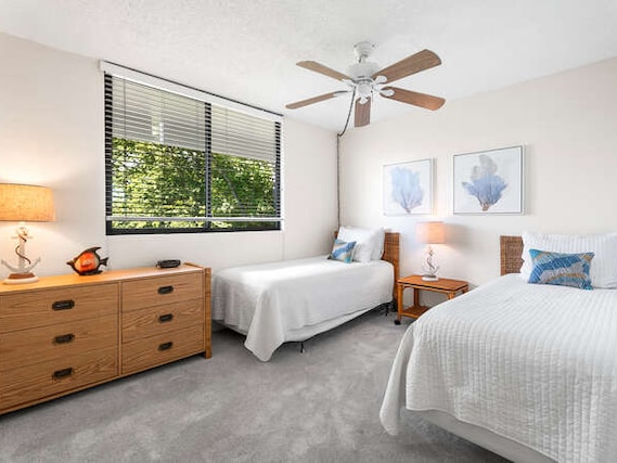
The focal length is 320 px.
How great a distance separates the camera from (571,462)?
3.59 feet

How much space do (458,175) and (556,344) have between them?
2448 millimetres

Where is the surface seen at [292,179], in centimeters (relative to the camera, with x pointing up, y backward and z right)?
(65, -397, -20)

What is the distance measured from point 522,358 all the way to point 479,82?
105 inches

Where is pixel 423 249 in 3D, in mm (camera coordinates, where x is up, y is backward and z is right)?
(-218, -3712, 1365)

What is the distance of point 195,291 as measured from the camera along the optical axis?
260 centimetres

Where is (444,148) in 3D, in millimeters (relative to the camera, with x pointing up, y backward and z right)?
(933, -3493, 1517)

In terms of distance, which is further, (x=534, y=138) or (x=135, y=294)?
(x=534, y=138)

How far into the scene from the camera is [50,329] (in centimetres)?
197

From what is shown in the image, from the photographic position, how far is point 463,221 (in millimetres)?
3367

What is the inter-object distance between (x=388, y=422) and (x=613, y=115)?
2.97 meters

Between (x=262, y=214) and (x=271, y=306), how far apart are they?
57.6 inches

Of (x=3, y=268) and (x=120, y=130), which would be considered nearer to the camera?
(x=3, y=268)

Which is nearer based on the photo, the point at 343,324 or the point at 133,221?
the point at 133,221

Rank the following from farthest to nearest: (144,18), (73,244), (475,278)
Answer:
(475,278), (73,244), (144,18)

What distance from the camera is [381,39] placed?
221cm

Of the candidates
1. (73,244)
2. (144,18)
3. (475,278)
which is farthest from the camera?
(475,278)

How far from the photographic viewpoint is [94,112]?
2.56 m

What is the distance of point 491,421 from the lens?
1.31m

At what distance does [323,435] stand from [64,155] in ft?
8.60

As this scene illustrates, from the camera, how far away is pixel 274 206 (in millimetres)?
3862

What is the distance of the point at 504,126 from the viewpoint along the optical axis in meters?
3.06

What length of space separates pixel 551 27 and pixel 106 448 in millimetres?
3625
